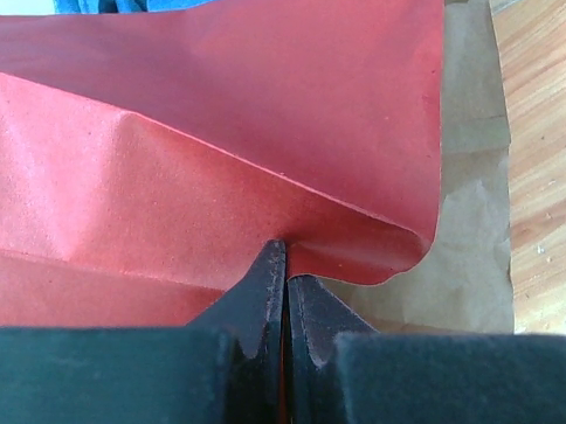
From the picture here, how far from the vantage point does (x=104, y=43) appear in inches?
6.92

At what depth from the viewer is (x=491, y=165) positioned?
12.25 inches

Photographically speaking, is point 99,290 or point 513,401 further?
point 99,290

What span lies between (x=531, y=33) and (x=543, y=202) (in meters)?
0.118

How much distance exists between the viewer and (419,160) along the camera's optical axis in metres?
0.144

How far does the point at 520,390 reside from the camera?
32 mm

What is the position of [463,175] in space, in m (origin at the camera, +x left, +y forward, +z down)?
(-0.126, 0.315, -0.025)

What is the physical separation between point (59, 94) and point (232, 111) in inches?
2.49

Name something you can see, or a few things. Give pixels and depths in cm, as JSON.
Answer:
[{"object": "red sheet", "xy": [198, 90], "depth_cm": 15.7}]

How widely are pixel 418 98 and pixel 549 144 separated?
19.5cm

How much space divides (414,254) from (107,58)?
0.131 m

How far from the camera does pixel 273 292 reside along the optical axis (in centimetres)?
10.2

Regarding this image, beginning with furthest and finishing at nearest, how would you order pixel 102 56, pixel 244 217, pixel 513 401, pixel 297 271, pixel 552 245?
1. pixel 552 245
2. pixel 102 56
3. pixel 244 217
4. pixel 297 271
5. pixel 513 401

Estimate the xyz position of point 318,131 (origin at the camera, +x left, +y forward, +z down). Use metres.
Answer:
(-0.011, 0.147, -0.026)

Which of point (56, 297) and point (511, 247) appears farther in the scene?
point (511, 247)

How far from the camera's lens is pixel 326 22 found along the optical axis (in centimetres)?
16.0

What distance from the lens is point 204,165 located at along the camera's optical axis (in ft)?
0.474

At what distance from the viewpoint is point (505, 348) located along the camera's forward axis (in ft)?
0.111
